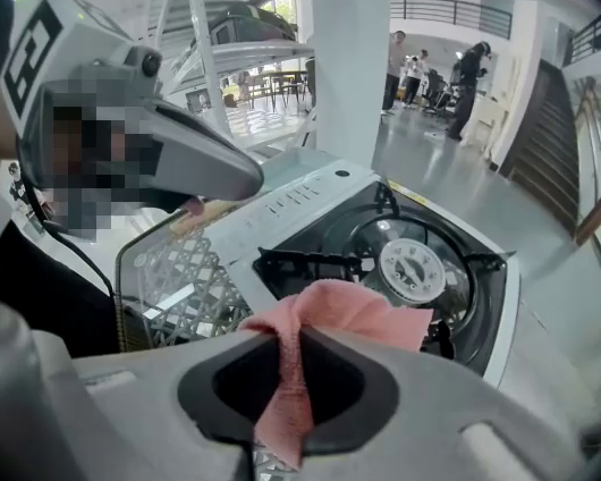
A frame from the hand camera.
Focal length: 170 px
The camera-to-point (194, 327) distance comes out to 20 cm.
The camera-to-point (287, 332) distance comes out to 10 cm.
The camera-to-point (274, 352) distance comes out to 9 cm.
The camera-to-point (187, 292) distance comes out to 24 cm.
